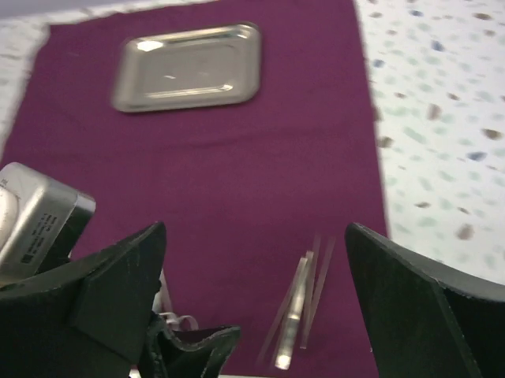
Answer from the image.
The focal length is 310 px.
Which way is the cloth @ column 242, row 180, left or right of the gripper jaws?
left
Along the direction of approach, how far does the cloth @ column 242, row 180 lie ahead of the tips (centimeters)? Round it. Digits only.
20
